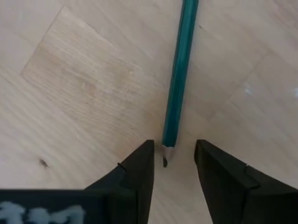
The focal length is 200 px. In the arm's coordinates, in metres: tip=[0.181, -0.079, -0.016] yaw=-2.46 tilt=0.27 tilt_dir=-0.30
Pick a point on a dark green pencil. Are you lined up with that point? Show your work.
Dark green pencil: at (178, 74)
Going straight down, the gripper lands at: (175, 147)
Error right in the image: about 0.001 m
Error up in the image: about 0.038 m
Image right, in the arm's axes = (cos(yaw), sin(yaw)) = (cos(-2.46), sin(-2.46)) = (-0.777, -0.630)
Image up, in the arm's axes = (-sin(yaw), cos(yaw)) = (0.630, -0.777)
Move = error right * image right + error up * image up = 0.001 * (-0.777, -0.630) + 0.038 * (0.630, -0.777) = (0.023, -0.030) m
Goal = tip + move = (0.181, -0.079) + (0.023, -0.030) = (0.204, -0.109) m
Length of the move = sqrt(0.023^2 + (-0.030)^2) = 0.038 m
Lined up (within 0.02 m)? 0.038 >= 0.02, so no
